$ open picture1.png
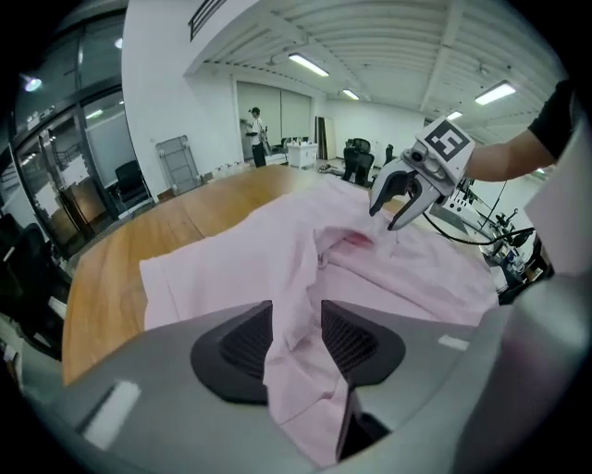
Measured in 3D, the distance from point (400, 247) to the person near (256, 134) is 3898 millimetres.
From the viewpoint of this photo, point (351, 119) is 4562 millimetres away.
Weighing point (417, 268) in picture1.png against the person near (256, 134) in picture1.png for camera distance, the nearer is point (417, 268) in picture1.png.
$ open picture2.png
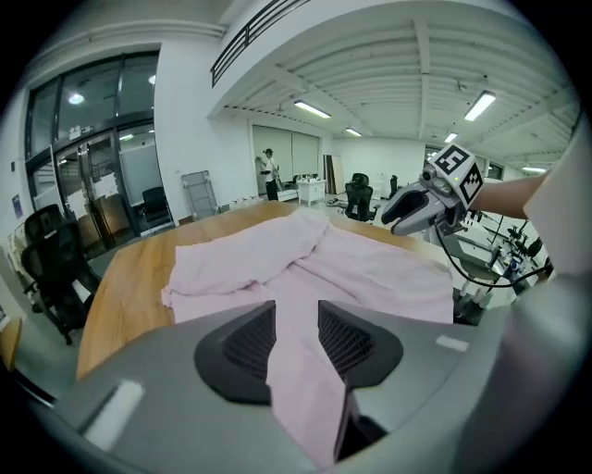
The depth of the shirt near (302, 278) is 298 millimetres.
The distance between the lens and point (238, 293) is 262 millimetres.
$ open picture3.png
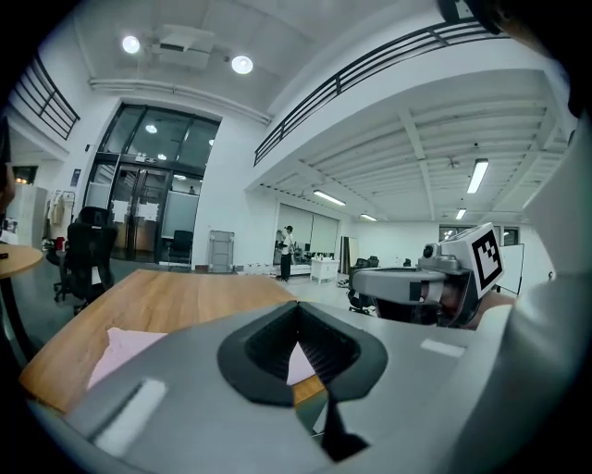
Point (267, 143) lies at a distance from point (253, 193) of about 1468 millimetres.
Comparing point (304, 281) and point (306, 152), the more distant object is point (304, 281).
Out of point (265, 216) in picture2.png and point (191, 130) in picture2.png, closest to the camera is point (265, 216) in picture2.png.
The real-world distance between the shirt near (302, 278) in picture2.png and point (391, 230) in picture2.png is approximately 203 millimetres.
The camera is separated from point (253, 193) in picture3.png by 4053 millimetres.
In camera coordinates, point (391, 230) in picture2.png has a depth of 221 millimetres.
